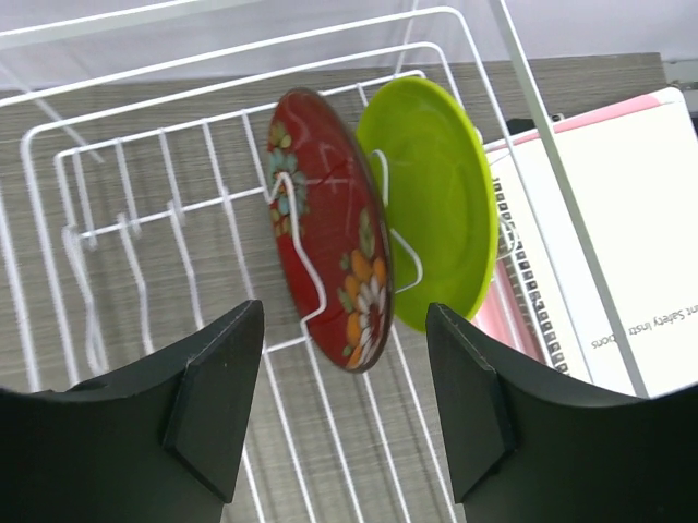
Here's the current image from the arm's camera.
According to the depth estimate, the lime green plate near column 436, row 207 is 23.1 cm from the camera.
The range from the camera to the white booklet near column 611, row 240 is 32.4 cm.
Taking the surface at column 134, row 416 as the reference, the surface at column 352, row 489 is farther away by 23.7 cm.
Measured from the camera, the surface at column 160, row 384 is 7.4 cm away.
